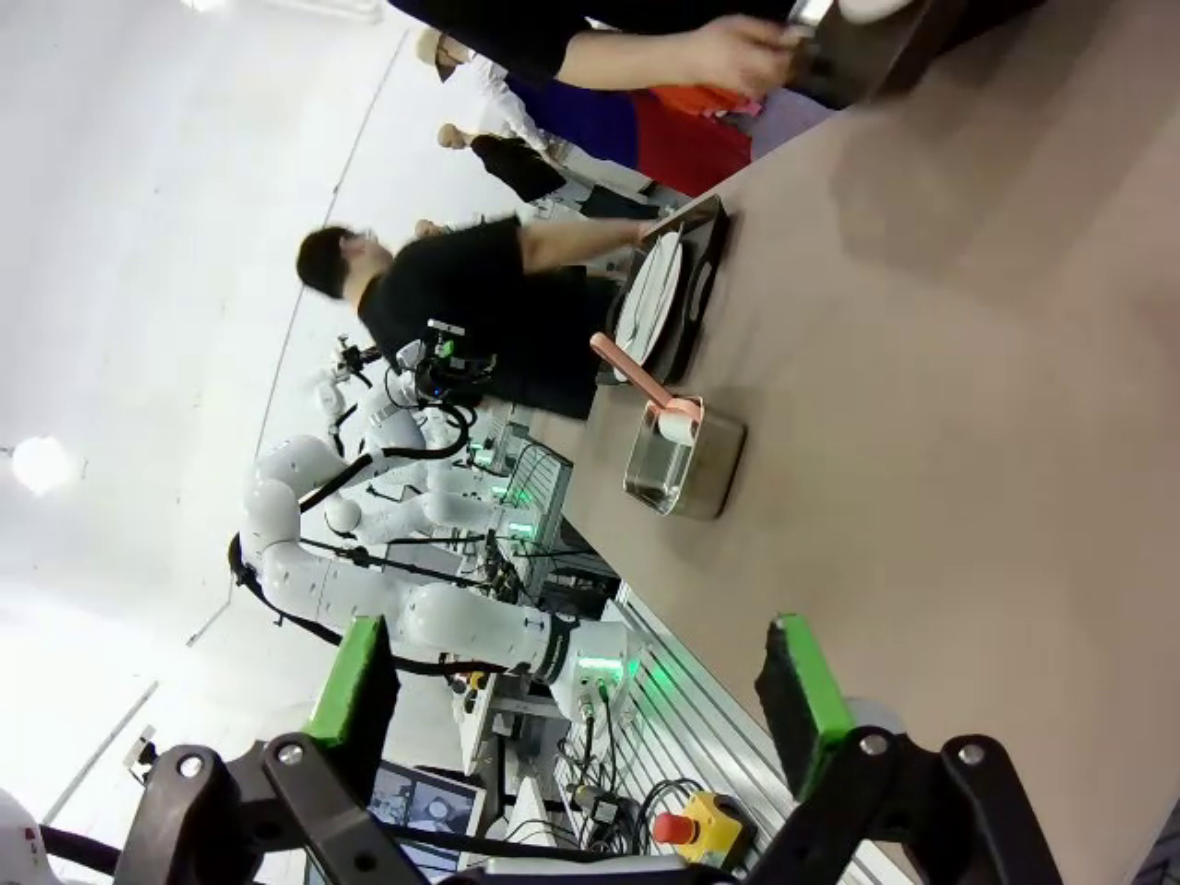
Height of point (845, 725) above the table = 0.238 m
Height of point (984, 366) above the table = 0.000 m
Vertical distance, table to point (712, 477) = 0.028 m
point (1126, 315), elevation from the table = 0.000 m
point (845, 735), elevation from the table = 0.239 m
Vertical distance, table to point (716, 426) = 0.040 m
